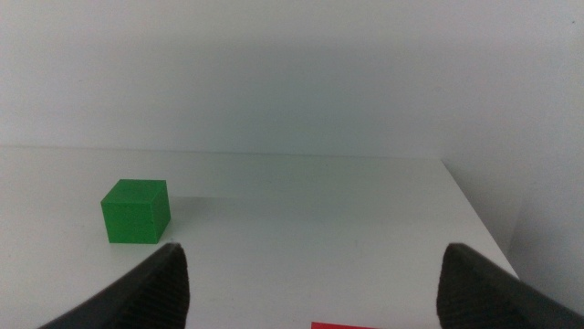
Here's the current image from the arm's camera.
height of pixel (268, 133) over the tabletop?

1.4 inches

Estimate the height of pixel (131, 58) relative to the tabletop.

5.8 inches

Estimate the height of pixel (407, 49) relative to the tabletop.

6.6 inches

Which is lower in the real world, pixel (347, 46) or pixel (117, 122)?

Pixel (117, 122)

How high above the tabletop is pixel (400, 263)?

0.0 inches

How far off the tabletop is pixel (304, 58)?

6.0 inches

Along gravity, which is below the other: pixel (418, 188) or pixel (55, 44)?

Pixel (418, 188)

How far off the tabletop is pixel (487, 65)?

5.8 inches

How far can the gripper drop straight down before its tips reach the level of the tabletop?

7.2 inches

